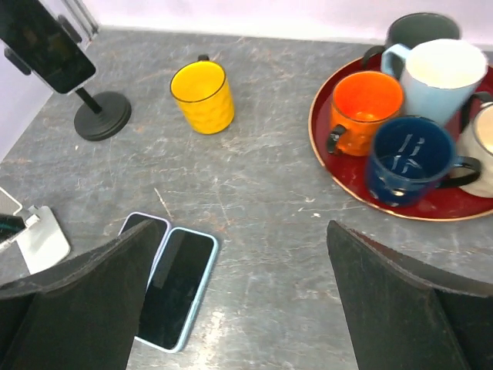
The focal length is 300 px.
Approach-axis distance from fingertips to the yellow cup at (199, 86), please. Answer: 37 cm
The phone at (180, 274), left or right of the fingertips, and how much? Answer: 8 cm left
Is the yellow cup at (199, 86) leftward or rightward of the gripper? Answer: left
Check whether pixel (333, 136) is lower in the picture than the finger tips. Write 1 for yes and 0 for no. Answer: 0
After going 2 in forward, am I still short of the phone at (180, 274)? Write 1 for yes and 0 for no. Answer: 1
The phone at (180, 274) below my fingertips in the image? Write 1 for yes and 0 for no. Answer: 1
